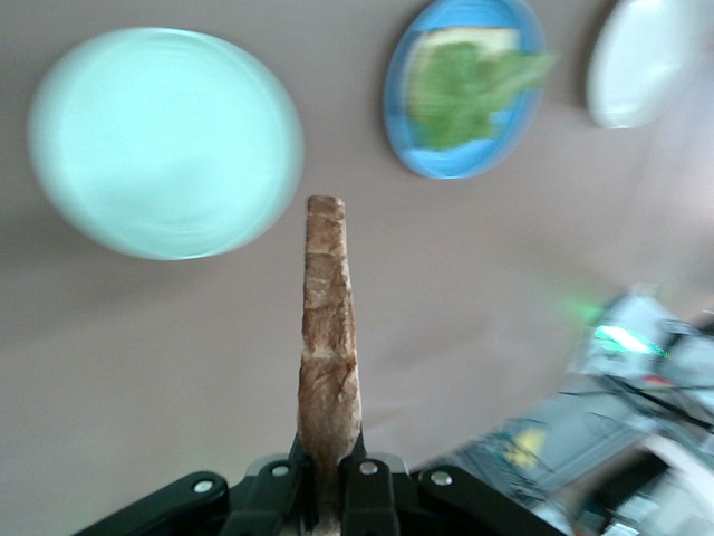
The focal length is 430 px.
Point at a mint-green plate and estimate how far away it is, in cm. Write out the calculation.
Location: (164, 140)
Endpoints: (165, 29), (165, 258)
Size in pixels = 258 - 29 = 229 px
Physical size ~ 20.1 cm
Depth = focal length * physical size / size in pixels = 430 * 20.1 / 229 = 37.7 cm
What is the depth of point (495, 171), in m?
0.610
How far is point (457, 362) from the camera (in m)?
0.817
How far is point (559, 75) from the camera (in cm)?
57.8
